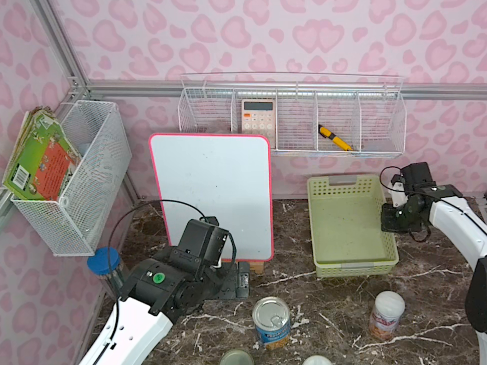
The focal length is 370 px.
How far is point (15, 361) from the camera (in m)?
0.757
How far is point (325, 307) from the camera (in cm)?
98.1
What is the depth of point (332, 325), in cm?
94.8
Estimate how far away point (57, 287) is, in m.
0.896
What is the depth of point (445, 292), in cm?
100.3
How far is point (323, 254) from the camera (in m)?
1.080
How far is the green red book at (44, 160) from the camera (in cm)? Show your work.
Edges: (30, 199), (58, 120)
Real size: about 17.4 cm
Size in pixels = sqrt((58 - 30)^2 + (199 - 120)^2) = 84 px
Distance = focal length * real size / size in pixels = 370 * 17.4 / 84 = 76.6 cm
